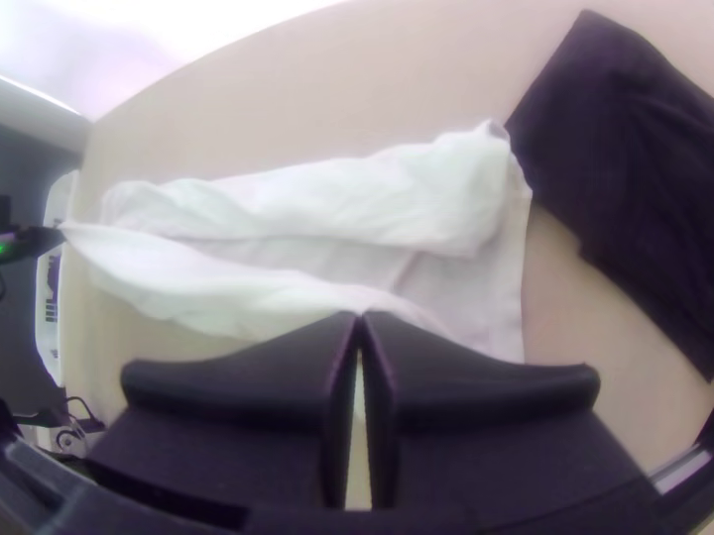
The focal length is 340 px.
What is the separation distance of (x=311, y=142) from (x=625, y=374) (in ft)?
1.11

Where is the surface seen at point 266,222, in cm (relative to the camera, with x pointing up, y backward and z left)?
(3.9, -29.5, 8.1)

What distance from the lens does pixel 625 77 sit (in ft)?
0.52

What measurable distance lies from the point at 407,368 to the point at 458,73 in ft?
0.93

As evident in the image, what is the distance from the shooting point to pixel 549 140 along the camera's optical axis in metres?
0.20

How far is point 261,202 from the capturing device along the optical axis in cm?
29.5

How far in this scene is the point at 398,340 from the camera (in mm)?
71

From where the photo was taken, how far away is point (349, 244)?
26.6cm

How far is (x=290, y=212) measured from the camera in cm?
28.0

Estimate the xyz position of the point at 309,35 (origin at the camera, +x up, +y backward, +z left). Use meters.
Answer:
(0.271, -0.330, 0.057)

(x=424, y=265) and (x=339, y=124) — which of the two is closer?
(x=424, y=265)

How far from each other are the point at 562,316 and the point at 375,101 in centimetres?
24.1

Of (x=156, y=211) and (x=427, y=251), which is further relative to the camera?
(x=156, y=211)

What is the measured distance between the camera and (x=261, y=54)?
0.36 meters

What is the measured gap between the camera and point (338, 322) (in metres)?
0.09

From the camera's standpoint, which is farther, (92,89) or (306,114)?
(92,89)

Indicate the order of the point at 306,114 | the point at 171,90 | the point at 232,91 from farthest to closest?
the point at 171,90 → the point at 232,91 → the point at 306,114

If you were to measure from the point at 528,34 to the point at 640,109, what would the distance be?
13.3 cm

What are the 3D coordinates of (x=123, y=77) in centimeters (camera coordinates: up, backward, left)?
(46.2, -61.6, 60.7)

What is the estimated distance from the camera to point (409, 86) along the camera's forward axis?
0.27 m

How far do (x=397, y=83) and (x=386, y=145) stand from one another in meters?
0.06

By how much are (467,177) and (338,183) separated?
10.1 centimetres

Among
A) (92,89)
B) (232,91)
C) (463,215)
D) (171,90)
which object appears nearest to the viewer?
(463,215)
